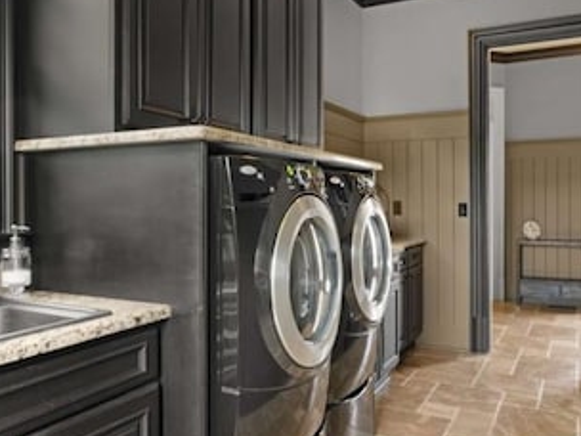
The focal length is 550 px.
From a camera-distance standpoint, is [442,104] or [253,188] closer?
[253,188]

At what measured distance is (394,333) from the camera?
3742 millimetres

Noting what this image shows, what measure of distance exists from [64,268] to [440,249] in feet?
10.7

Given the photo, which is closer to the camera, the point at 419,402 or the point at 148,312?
the point at 148,312

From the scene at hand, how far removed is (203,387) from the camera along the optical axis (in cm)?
163

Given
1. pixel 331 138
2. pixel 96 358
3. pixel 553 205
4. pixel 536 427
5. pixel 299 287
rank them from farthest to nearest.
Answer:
pixel 553 205 → pixel 331 138 → pixel 536 427 → pixel 299 287 → pixel 96 358

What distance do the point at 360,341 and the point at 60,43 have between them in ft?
5.60

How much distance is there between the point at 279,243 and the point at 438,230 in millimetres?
3006

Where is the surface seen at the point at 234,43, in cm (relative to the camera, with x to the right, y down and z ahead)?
(-24, -75, 230)

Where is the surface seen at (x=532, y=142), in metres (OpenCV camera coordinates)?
(2.95, -0.93, 6.70)

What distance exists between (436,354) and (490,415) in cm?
118

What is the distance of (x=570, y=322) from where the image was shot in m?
5.53

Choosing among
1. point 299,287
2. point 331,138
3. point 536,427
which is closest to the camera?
point 299,287

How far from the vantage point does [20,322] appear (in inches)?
66.5

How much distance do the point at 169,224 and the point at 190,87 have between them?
0.64m

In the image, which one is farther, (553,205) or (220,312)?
(553,205)

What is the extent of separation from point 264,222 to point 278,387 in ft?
1.73

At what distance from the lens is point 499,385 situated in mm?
3673

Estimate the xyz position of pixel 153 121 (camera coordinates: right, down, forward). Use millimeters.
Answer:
(-475, -337, 1877)

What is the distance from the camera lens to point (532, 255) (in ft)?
21.8

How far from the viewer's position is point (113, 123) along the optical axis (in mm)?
1732

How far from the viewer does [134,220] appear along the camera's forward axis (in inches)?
67.8

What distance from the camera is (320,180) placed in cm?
205
